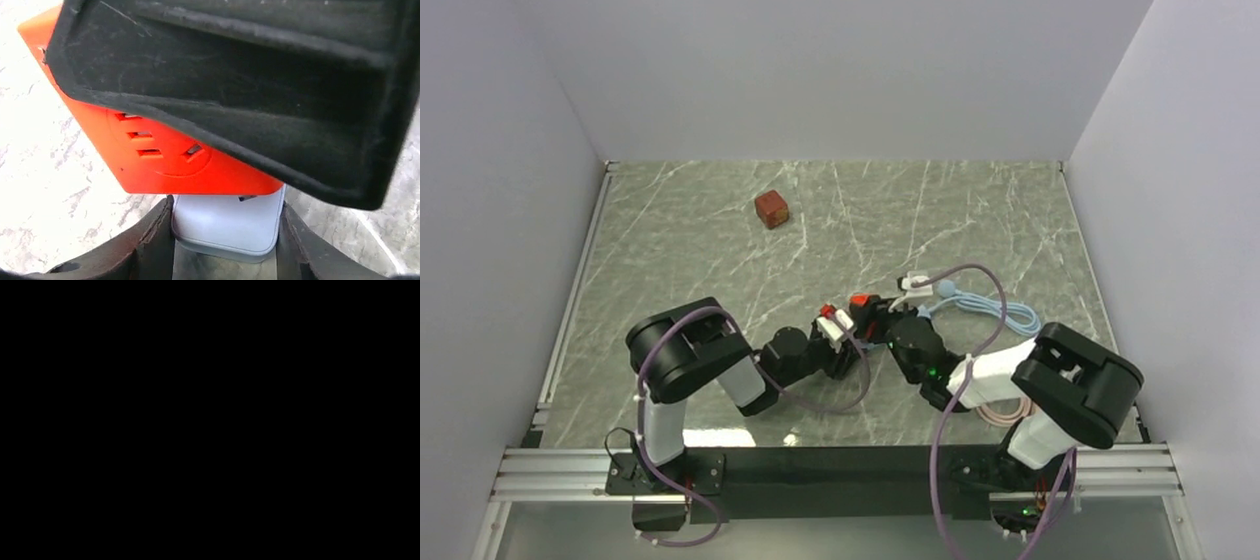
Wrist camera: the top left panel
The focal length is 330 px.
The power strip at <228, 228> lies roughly 25 millimetres from the fingertips.
